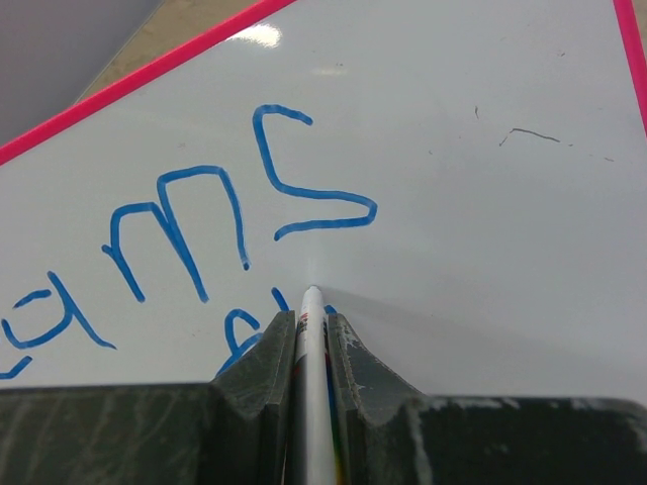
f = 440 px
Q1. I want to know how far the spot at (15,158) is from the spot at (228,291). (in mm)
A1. roughly 98 mm

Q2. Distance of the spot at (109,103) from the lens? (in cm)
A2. The camera is 16.5 cm from the spot at (109,103).

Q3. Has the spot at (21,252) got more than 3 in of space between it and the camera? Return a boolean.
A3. true

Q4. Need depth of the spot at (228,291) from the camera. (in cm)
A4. It's 18.6 cm away.

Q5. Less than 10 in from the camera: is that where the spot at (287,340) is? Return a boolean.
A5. true

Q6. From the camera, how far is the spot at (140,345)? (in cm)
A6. It's 19.4 cm away.

